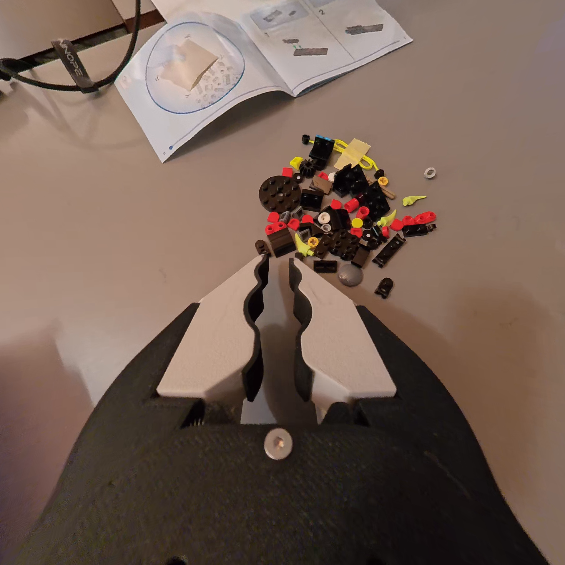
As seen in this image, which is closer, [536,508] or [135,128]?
[536,508]

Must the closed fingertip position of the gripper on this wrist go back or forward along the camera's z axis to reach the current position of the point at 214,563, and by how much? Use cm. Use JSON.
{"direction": "back", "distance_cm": 11.6}

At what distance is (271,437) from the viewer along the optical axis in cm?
5.2

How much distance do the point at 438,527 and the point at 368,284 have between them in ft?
0.44

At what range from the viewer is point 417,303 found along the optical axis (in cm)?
16.2

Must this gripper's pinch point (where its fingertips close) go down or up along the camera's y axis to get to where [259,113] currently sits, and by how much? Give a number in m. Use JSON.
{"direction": "up", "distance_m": 0.131}

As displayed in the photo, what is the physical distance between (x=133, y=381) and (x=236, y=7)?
1.124 feet

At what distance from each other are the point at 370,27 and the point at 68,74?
0.935ft

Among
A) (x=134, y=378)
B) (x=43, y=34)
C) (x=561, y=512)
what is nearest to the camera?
(x=134, y=378)

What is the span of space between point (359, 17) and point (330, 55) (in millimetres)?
60

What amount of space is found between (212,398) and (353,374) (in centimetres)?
4.0

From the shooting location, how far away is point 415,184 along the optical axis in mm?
186

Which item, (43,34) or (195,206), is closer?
(195,206)

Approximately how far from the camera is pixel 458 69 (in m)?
0.22

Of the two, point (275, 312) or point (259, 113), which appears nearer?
point (275, 312)

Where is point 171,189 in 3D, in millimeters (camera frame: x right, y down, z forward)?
(-86, -72, 184)

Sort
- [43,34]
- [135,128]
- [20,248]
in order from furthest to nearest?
[43,34] > [135,128] > [20,248]

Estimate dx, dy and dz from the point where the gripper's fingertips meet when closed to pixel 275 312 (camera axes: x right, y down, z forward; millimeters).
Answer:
(-4, 35, 7)

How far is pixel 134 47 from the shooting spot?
22.3 centimetres

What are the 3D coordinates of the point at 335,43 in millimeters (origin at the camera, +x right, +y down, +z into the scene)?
(50, -225, 223)

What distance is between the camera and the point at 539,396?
14.6 centimetres

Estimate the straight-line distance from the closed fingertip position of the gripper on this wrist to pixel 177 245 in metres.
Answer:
0.08

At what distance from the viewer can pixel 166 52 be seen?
0.20 m

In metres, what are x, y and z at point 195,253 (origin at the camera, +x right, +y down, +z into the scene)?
(-0.062, -0.021, 0.170)

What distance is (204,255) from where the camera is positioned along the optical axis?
17.0cm

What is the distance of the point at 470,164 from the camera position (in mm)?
192

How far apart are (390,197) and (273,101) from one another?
0.435 ft
